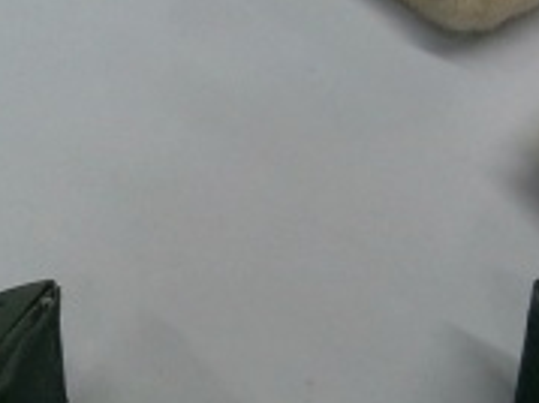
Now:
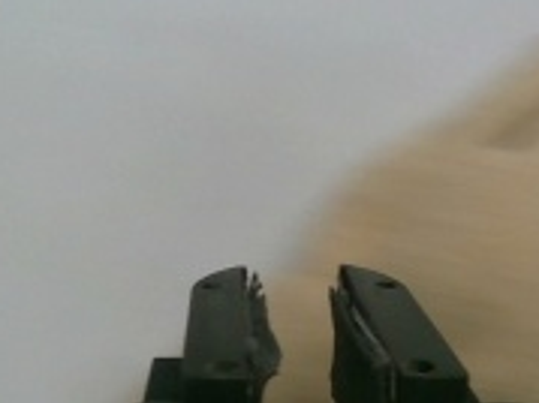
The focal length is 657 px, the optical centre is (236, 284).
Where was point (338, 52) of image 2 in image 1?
out of view
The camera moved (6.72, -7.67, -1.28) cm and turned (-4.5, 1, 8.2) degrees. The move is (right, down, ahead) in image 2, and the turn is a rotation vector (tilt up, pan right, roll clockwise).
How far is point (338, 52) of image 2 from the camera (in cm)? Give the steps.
Same point in image 1: out of view, so can't triangulate
Depth ≈ 19.5 cm
